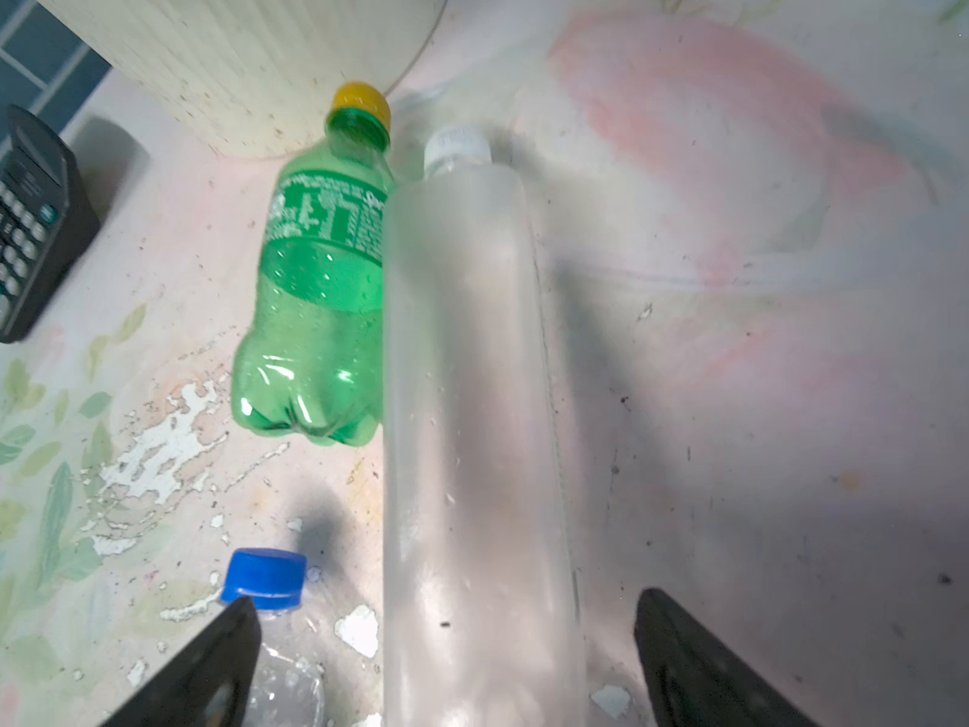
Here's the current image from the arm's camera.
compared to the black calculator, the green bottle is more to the right in this shot.
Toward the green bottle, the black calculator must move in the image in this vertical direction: down.
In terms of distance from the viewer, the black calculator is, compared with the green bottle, farther.
